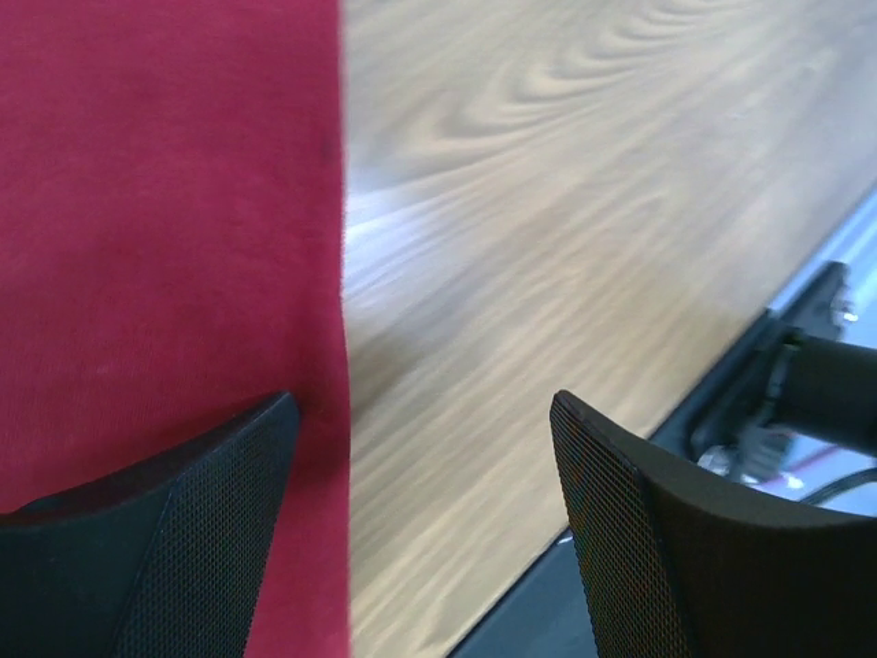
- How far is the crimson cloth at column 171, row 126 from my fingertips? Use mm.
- 90 millimetres.
